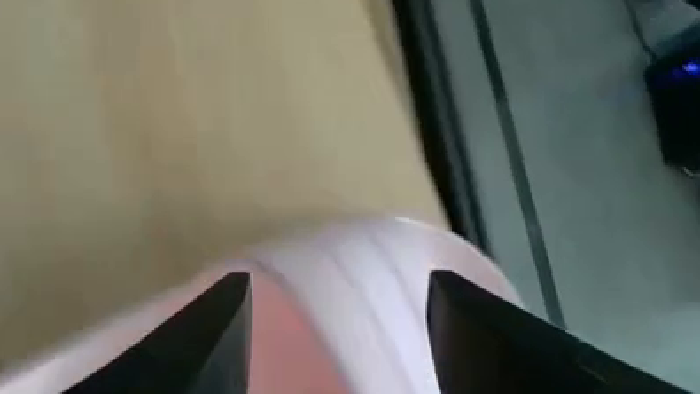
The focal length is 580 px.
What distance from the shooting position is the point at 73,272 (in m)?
0.177

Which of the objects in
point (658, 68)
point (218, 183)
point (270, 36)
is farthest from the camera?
point (658, 68)

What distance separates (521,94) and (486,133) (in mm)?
320

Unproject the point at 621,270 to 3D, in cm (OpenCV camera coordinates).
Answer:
(100.3, 27.4, 224.7)

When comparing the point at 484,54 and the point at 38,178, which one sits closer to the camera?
the point at 38,178

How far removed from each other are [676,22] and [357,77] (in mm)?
3438

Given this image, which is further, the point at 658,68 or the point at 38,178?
the point at 658,68

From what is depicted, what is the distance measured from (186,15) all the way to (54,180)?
0.088m

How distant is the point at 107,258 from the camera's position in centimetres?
18.5

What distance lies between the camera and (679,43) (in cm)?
278.9

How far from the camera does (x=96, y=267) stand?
181 millimetres

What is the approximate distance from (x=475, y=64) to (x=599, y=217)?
763mm

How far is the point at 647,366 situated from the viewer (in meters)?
2.174

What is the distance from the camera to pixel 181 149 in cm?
21.0

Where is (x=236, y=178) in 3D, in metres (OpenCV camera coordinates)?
(-0.045, -0.007, 0.222)

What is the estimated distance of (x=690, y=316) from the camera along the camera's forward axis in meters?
2.446

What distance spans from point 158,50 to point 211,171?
5.1 centimetres

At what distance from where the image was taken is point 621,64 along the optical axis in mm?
2721

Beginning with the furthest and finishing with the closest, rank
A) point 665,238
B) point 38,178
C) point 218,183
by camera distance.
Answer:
1. point 665,238
2. point 218,183
3. point 38,178

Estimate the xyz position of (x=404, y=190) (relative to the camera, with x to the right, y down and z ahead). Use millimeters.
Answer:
(25, -3, 277)

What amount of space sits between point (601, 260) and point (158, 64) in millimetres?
2227

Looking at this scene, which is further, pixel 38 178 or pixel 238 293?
pixel 38 178

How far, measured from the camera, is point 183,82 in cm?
21.8
